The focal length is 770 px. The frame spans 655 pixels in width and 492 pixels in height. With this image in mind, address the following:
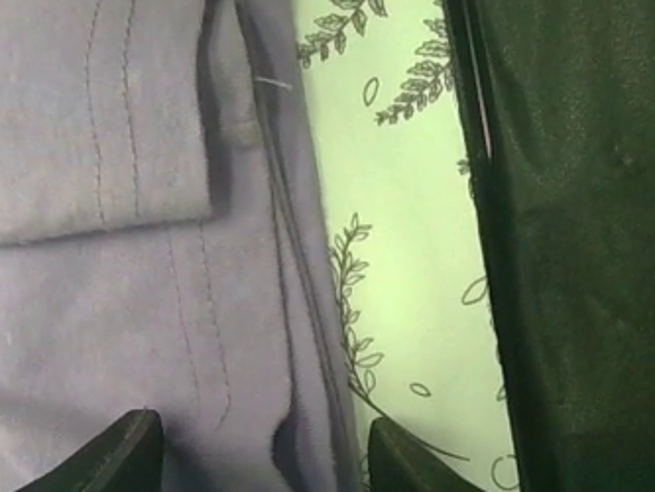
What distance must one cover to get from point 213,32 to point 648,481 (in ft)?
0.39

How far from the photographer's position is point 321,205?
152mm

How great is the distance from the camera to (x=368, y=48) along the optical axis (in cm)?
15.2

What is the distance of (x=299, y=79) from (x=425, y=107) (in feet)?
0.08

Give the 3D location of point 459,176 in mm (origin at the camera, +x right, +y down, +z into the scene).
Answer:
(25, -13, 151)

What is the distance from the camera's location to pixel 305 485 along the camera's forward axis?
0.15m

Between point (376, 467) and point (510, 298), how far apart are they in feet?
0.14

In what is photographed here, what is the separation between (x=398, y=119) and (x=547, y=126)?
2.8 centimetres

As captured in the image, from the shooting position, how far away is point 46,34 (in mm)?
148

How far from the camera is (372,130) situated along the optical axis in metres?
0.15

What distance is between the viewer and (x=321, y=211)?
0.15m

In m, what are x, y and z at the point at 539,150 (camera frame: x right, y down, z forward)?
(0.039, -0.017, 0.151)

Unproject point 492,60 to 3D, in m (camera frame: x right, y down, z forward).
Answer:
(0.030, -0.034, 0.151)

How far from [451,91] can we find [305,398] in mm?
64

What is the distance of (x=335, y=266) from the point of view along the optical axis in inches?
5.96

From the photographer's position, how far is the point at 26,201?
13.8cm

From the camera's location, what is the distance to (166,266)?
0.15 meters

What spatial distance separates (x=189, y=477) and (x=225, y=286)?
39 mm
